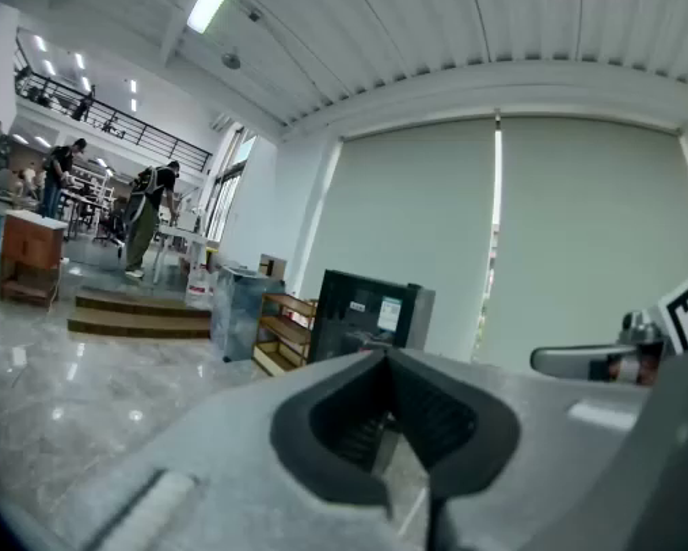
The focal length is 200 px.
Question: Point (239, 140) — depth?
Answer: 463.3 cm.

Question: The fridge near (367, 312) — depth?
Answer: 72.7 cm.

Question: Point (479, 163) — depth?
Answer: 121.0 cm.

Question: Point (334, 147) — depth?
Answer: 214.6 cm.

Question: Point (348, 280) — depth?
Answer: 78.8 cm.

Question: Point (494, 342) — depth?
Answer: 110.5 cm.

